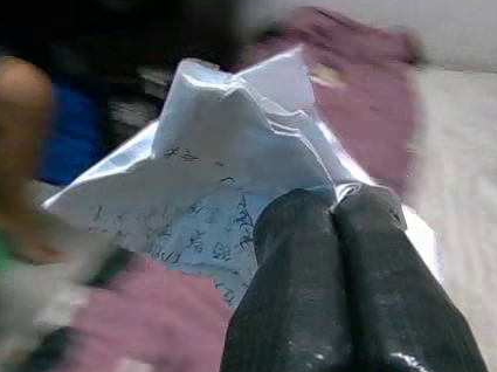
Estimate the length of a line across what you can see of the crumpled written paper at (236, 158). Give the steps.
Physical size ≈ 5.6 cm
Edge pixels: (133, 250), (313, 91)
Size in pixels = √((313 − 133)² + (250 − 91)²) = 240 px
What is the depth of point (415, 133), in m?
0.96
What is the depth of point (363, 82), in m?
1.10
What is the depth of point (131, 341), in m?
0.49
